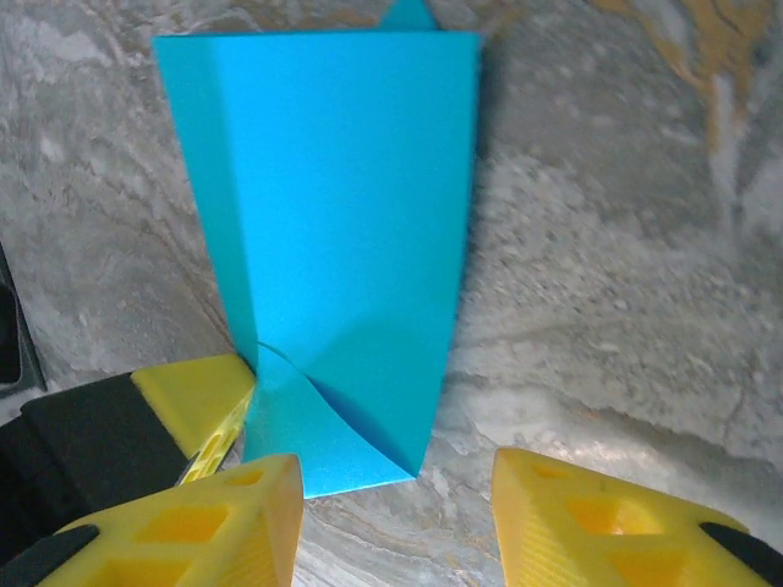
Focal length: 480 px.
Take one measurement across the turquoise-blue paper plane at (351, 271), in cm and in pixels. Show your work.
Actual span ≈ 12.2 cm
Edges: (315, 33), (383, 483)
Span in pixels = sqrt((383 - 315)^2 + (483 - 33)^2) = 455 px
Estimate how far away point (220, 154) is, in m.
0.13
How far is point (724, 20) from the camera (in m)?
0.07
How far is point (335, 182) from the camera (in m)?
0.12
